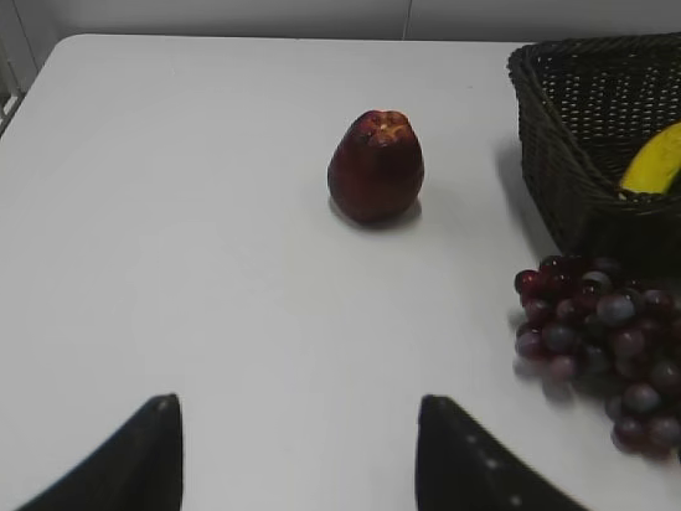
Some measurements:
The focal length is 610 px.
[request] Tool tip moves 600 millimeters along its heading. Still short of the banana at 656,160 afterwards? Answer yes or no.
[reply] No.
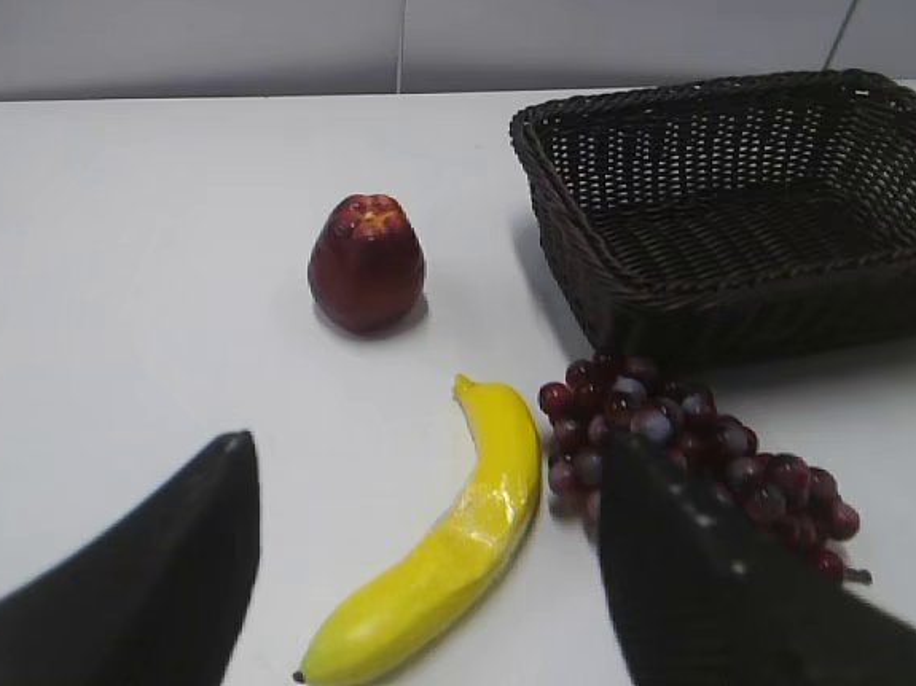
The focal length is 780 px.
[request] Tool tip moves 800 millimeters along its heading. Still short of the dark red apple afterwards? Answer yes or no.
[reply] No.
